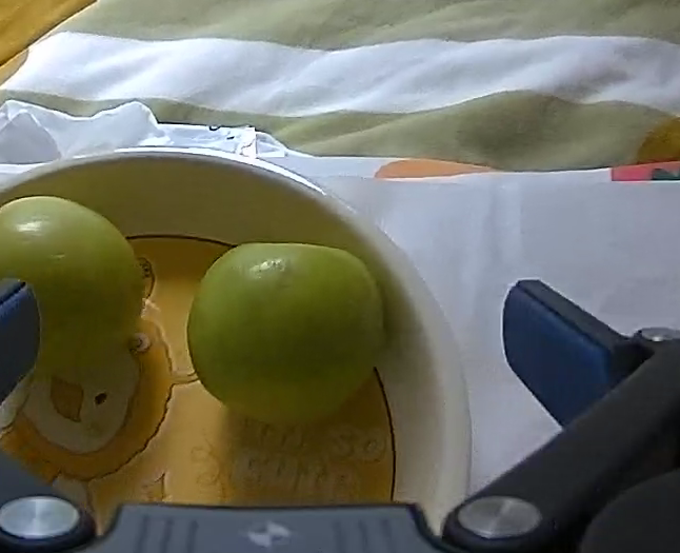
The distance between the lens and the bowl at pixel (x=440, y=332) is 211 mm.
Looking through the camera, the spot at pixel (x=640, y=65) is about 531 mm away.
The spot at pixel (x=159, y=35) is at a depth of 611 mm.
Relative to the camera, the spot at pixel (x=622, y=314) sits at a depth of 245 mm.
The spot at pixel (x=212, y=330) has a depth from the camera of 211 mm.
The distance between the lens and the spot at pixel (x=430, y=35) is 584 mm.
